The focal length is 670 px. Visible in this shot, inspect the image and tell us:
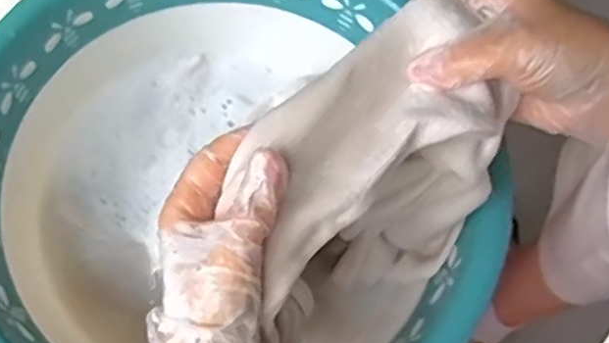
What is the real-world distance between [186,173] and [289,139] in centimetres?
5.9

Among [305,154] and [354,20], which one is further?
[354,20]

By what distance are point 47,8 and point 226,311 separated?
28.6 centimetres

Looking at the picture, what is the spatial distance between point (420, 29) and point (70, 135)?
12.79 inches

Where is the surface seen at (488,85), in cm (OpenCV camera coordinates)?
(9.1, -4.2, 35.4)

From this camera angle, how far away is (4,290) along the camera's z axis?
424mm

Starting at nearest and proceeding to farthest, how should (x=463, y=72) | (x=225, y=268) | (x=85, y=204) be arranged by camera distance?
(x=225, y=268), (x=463, y=72), (x=85, y=204)

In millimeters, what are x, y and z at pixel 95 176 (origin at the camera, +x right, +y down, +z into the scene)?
(-169, 4, 531)

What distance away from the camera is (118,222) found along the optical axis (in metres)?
0.52

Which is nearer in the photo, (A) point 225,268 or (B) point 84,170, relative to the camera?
(A) point 225,268

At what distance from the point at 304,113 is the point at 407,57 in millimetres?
63

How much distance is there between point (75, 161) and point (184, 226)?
9.63 inches

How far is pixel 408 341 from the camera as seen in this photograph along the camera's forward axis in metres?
0.44

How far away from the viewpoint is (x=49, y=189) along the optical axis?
1.733 feet

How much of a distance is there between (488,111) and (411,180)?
7.3 cm

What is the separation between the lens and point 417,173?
1.328 ft

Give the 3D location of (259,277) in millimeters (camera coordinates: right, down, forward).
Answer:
(-22, 52, 321)

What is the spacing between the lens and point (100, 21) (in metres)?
0.51

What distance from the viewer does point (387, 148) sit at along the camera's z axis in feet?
1.12

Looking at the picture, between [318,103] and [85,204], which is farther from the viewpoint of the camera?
[85,204]

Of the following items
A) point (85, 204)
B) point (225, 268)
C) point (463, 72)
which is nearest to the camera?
point (225, 268)

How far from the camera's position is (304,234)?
0.34 metres

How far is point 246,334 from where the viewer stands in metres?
0.32
